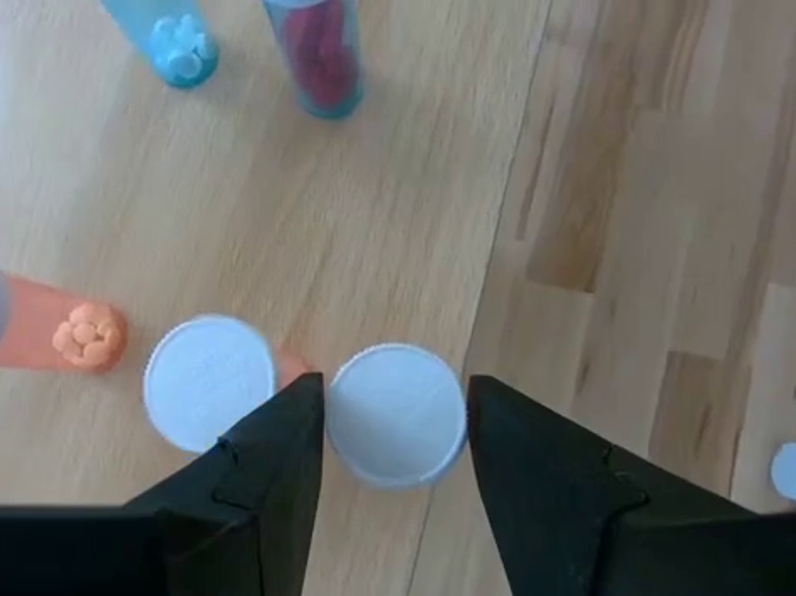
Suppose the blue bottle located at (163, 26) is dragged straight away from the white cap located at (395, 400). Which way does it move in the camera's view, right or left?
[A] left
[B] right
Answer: [A]
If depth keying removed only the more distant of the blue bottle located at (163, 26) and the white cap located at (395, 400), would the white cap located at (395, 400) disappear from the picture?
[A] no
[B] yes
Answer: [A]
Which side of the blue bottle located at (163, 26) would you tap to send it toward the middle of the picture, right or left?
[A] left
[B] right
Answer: [A]
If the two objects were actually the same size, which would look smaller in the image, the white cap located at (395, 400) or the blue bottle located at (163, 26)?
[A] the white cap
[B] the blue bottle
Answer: [B]
